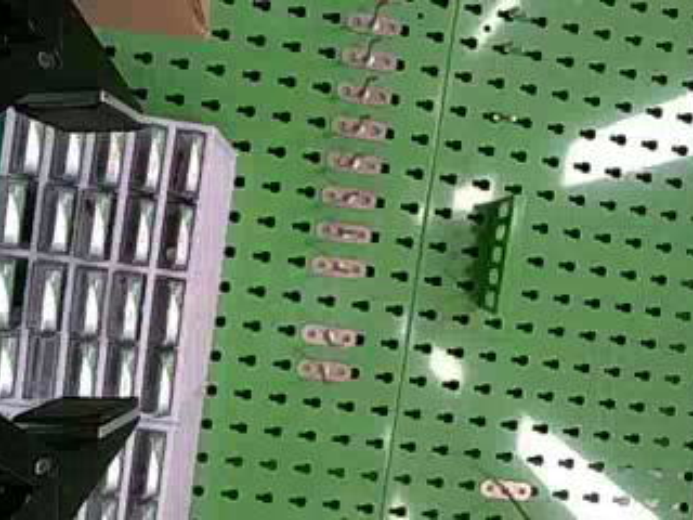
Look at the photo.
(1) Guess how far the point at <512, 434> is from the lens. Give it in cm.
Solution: 71.2 centimetres.
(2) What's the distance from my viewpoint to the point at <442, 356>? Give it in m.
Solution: 0.702 metres.
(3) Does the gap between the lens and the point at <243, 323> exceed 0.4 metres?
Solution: Yes.
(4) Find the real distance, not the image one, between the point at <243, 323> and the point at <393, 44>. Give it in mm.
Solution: 466 millimetres.
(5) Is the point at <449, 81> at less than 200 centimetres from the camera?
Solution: Yes.
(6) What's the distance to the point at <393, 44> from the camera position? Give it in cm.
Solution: 69.0 centimetres.
